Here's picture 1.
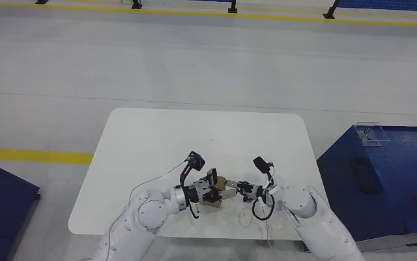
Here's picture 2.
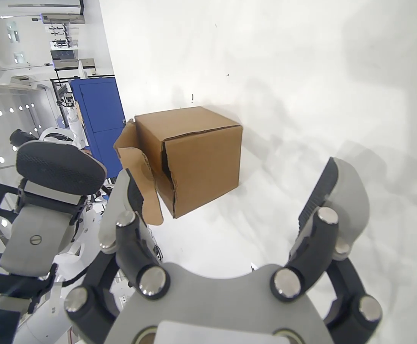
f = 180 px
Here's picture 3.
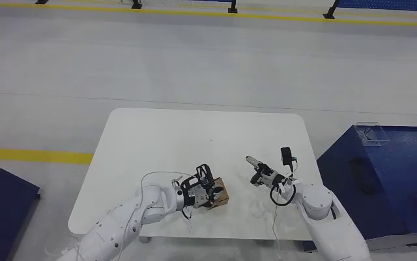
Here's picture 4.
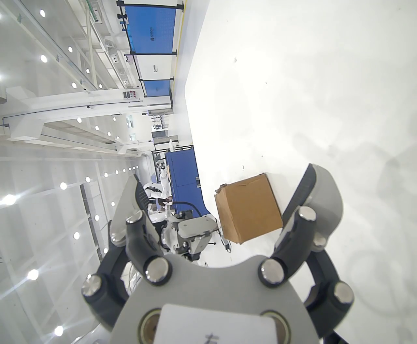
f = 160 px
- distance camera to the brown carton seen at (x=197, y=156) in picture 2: 6 inches
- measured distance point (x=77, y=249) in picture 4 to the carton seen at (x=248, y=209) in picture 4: 209 inches
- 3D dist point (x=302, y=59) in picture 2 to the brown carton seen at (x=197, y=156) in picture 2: 4 inches
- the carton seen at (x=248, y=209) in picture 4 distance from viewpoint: 9 inches
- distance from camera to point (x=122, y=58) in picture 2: 17 inches
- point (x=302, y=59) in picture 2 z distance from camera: 5 inches
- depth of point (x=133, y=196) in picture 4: 4 inches
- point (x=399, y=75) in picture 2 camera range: 3 inches
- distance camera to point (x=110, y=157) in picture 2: 47 inches
